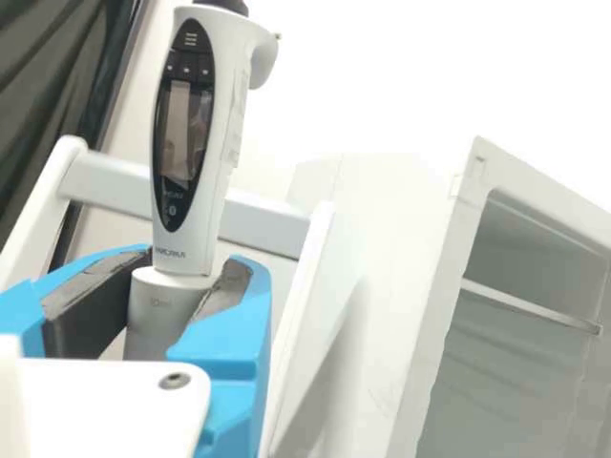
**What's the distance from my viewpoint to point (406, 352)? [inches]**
Close to 13.3 in.

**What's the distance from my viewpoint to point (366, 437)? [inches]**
Close to 13.8 in.

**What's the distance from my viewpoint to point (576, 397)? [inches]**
Close to 19.6 in.

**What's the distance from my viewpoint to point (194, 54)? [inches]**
Close to 4.3 in.

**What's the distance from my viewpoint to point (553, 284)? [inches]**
Close to 21.0 in.

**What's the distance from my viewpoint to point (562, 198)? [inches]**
Close to 16.4 in.

